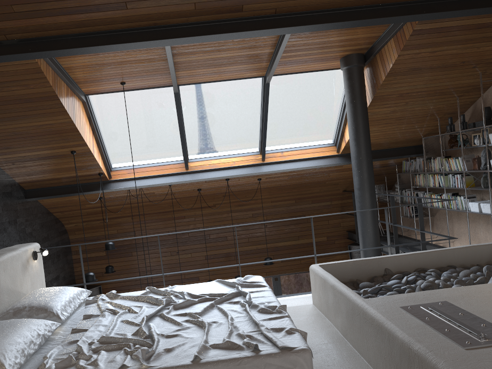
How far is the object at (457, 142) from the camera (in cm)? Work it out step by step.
Endpoints: (448, 141), (469, 141)
True span: about 31.3 cm
Apparent span = 469 - 448 = 21 px
Focal length: about 470 px
Distance from the camera = focal length * true span / apparent span = 470 * 31.3 / 21 = 700.5 cm
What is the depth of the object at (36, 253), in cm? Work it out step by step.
Endpoints: (32, 256), (48, 250)
True span: about 15.0 cm
Apparent span = sqrt((48 - 32)^2 + (256 - 250)^2) = 17 px
Distance from the camera = focal length * true span / apparent span = 470 * 15.0 / 17 = 414.7 cm
